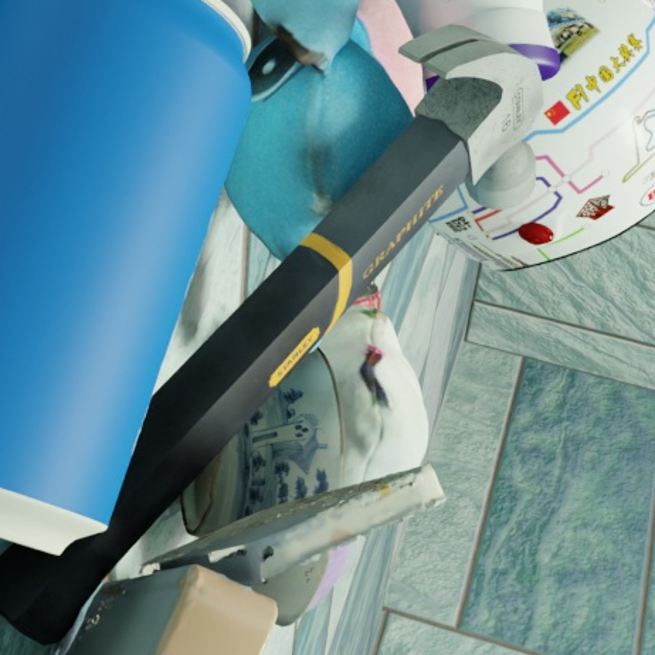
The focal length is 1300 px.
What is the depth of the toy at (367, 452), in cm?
78.7
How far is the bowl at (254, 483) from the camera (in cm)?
69.8
